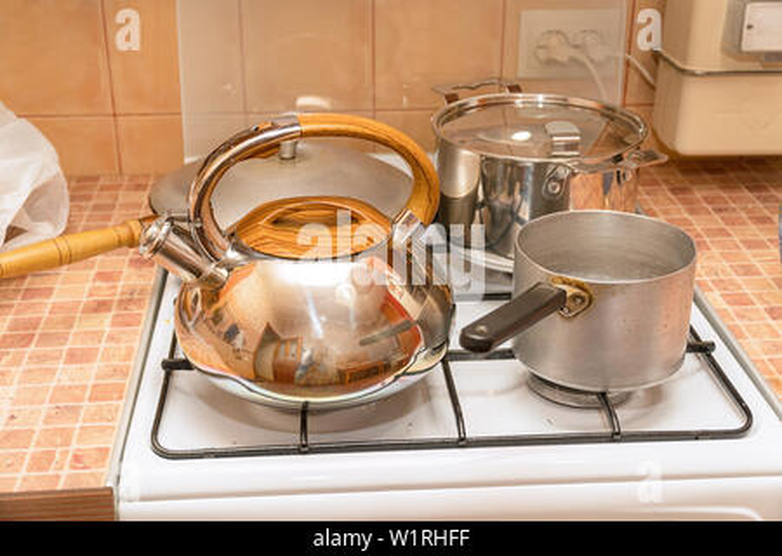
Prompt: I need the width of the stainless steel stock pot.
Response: 0.21 meters

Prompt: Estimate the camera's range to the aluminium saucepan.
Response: 1.19 meters

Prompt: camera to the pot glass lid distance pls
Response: 1.48 meters

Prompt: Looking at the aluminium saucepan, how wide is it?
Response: 0.15 meters

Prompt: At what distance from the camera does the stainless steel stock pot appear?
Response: 1.37 meters

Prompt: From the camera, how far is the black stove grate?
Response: 1.23 meters

